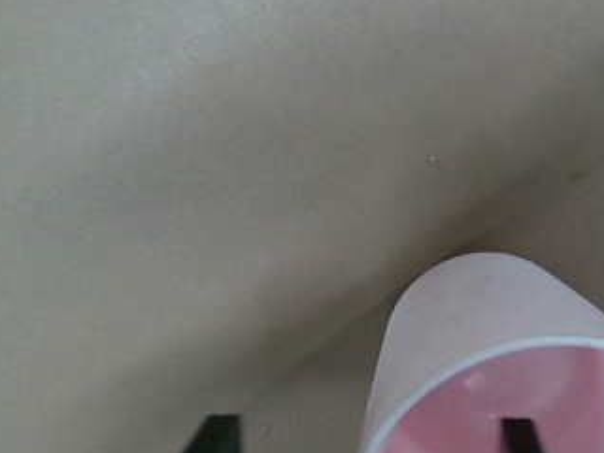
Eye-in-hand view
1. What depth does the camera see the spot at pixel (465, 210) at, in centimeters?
20
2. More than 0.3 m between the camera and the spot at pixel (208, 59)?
No.
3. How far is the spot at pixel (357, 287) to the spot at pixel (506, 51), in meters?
0.08
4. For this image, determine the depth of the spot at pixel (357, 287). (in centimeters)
21
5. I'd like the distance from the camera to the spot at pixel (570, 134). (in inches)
8
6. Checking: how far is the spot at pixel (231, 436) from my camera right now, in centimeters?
16
